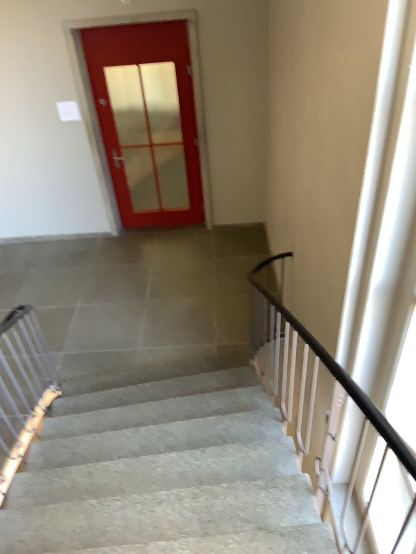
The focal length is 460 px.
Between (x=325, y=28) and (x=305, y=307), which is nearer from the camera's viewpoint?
(x=325, y=28)

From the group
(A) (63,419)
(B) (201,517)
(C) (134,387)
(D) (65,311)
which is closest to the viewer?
(B) (201,517)

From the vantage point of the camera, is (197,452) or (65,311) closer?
(197,452)

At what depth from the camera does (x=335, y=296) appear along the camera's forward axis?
2.37 meters

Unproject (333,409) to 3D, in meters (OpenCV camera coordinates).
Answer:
(0.73, 0.79, 2.65)

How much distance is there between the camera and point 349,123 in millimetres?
2016

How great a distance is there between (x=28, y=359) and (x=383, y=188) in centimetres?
277

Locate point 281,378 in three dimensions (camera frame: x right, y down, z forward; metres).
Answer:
(0.47, 0.67, 2.89)

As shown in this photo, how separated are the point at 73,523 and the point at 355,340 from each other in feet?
5.49

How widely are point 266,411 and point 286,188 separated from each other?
1.94 m

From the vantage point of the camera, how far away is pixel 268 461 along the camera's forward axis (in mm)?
2523

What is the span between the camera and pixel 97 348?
14.5 ft

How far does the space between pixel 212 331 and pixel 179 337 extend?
32 centimetres

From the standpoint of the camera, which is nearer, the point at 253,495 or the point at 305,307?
the point at 253,495

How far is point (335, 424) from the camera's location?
8.82 ft

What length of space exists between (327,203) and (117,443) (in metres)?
1.95

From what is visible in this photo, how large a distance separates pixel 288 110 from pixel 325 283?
5.58 ft

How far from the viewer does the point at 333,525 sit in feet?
6.79

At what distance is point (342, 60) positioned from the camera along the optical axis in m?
2.05

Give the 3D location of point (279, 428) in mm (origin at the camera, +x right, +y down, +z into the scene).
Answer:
(449, 976, 2859)

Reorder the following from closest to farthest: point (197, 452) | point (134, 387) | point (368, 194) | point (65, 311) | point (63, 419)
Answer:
1. point (368, 194)
2. point (197, 452)
3. point (63, 419)
4. point (134, 387)
5. point (65, 311)

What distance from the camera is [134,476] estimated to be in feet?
8.41

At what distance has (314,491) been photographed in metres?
2.23
